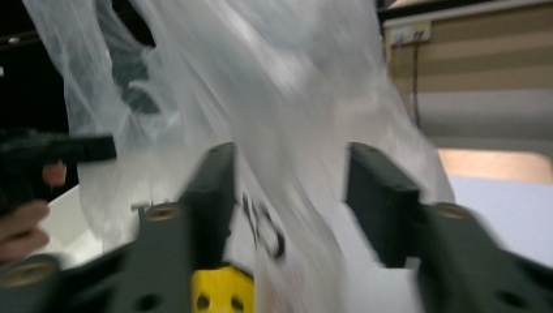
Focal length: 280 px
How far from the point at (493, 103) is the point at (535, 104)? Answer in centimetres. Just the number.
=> 19.9
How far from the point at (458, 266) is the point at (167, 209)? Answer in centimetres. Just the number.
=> 6.3
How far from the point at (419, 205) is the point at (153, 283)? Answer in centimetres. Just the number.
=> 6.4
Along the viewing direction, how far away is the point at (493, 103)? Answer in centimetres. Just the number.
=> 181.1
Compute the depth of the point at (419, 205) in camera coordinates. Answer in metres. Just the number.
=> 0.073
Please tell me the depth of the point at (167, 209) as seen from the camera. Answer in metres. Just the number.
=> 0.068
